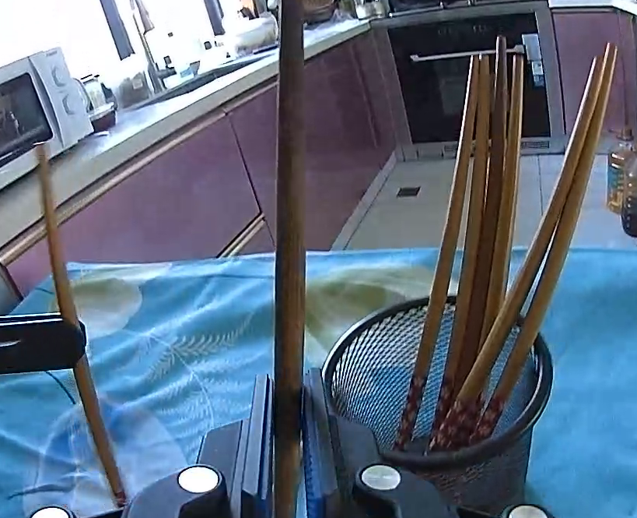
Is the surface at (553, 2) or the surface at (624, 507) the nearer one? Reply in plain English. Looks like the surface at (624, 507).
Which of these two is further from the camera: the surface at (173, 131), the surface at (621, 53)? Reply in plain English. That would be the surface at (621, 53).
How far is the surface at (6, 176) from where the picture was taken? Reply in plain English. It's roughly 825 millimeters from the lens.
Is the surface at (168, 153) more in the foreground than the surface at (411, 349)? No
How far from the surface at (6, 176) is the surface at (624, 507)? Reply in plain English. Approximately 1066 millimeters.
